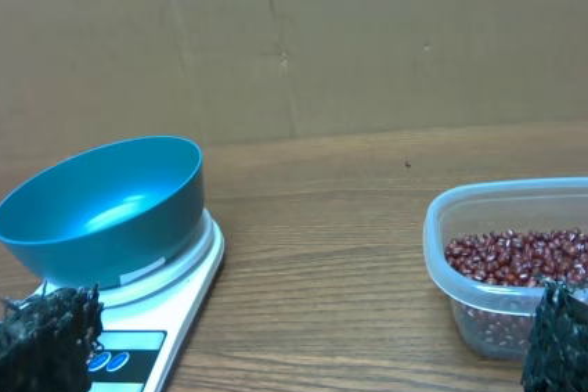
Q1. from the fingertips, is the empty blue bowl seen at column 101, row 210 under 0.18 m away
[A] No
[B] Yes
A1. A

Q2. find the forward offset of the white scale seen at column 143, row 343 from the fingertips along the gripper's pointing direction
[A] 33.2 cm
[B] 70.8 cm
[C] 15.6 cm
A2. C

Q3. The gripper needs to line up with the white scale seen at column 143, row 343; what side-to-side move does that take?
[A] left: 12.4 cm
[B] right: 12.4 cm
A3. A

